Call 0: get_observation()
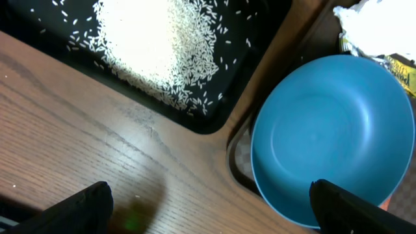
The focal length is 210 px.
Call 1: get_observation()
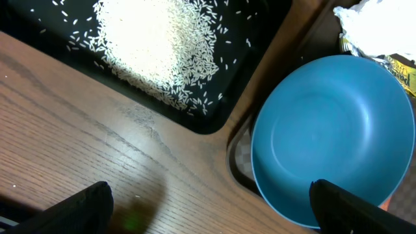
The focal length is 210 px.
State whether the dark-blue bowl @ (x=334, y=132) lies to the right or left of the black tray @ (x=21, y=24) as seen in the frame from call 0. right
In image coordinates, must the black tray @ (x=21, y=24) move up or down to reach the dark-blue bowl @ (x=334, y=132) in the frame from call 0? down
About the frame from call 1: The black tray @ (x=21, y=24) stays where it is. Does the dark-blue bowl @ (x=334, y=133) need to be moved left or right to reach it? left
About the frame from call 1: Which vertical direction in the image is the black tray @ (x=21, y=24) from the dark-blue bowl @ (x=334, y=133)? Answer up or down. up
